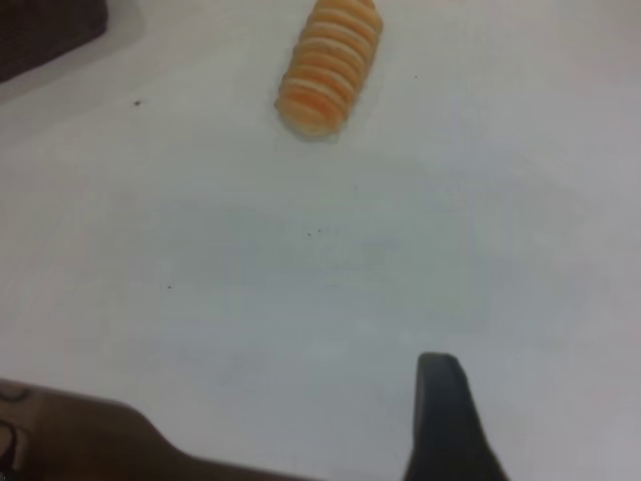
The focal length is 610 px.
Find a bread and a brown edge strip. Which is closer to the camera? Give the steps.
Bread: pixel (331, 65), depth ~ 49.4 cm
Brown edge strip: pixel (70, 441), depth ~ 40.4 cm
Compare the depths: 40.4 < 49.4
Closer to the camera: brown edge strip
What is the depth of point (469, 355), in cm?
43.4
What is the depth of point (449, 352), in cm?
43.5
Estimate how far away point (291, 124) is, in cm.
51.9
